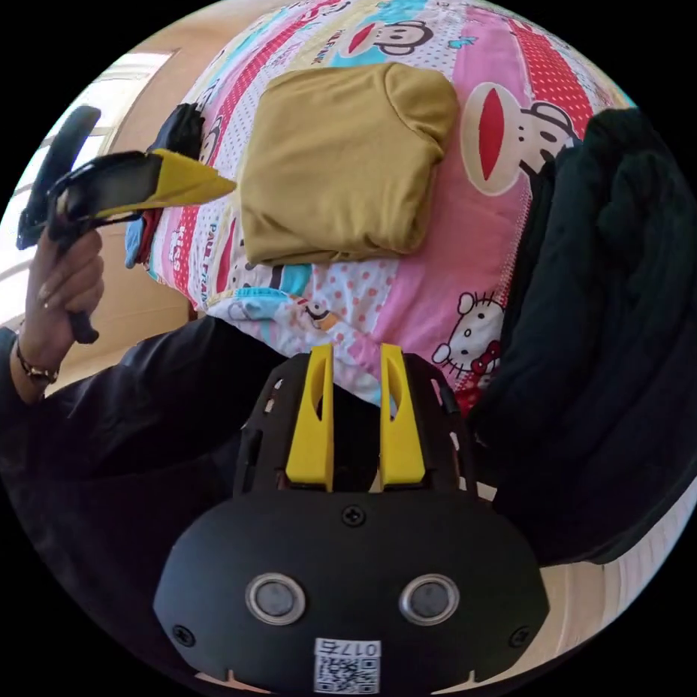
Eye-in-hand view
Question: What is the distance between the camera and point (x=198, y=294)?
A. 18.0 centimetres
B. 10.0 centimetres
C. 32.3 centimetres
Answer: C. 32.3 centimetres

Question: how far is it point (x=219, y=272) to point (x=226, y=251)
A. 3.4 centimetres
B. 5.1 centimetres
Answer: A. 3.4 centimetres

Question: Point (x=198, y=294) from point (x=493, y=364), distance?
A. 25.7 centimetres
B. 45.5 centimetres
C. 80.6 centimetres
D. 14.5 centimetres
Answer: B. 45.5 centimetres

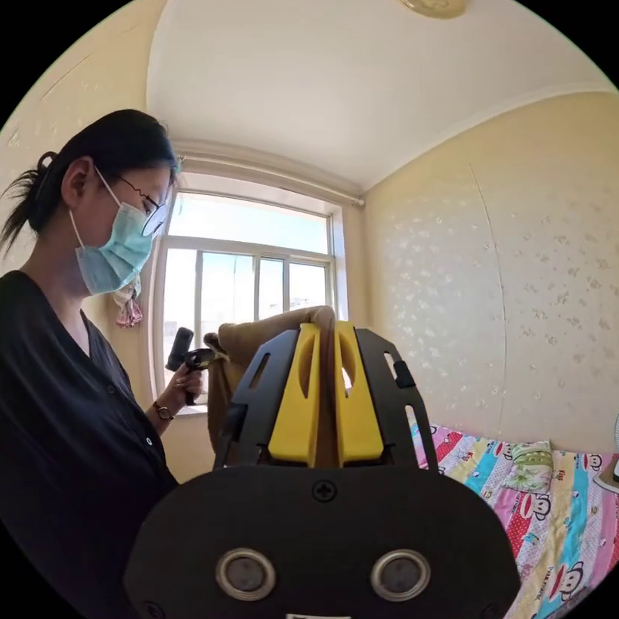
Question: What is the distance between the camera and point (x=300, y=277)?
A. 212.7 centimetres
B. 373.7 centimetres
Answer: A. 212.7 centimetres

Question: how far is it point (x=483, y=400) to point (x=337, y=182)
A. 239.8 centimetres
B. 494.7 centimetres
Answer: A. 239.8 centimetres

Question: Point (x=446, y=499) from point (x=445, y=338), distance?
A. 166.4 centimetres
B. 251.0 centimetres
Answer: A. 166.4 centimetres

